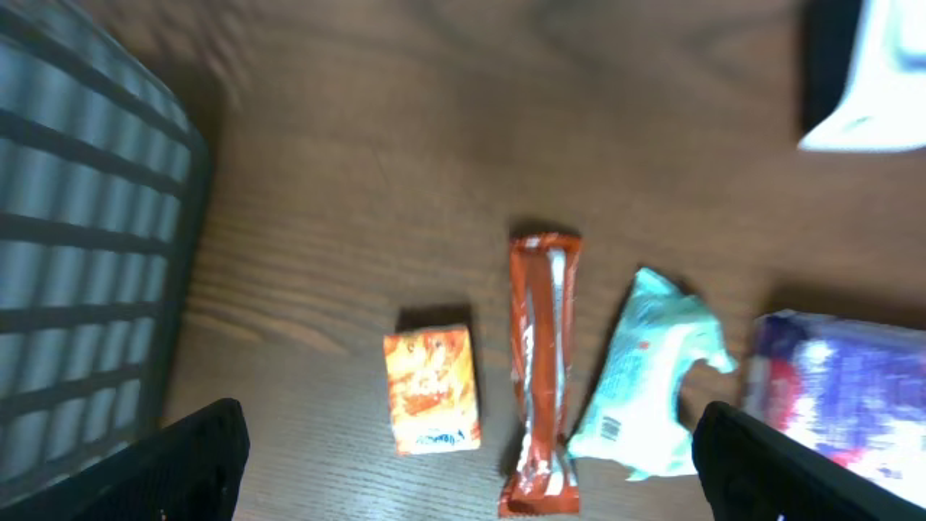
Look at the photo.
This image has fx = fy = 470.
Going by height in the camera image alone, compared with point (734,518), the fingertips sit higher.
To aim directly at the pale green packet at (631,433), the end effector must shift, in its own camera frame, down.
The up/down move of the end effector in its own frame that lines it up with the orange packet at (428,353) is 0.10 m down.
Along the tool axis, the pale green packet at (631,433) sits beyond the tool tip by 0.13 m.
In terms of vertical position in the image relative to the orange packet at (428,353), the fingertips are further down.
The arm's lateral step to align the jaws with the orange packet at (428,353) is 0.02 m left.
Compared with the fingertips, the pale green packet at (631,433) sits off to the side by 0.10 m right.
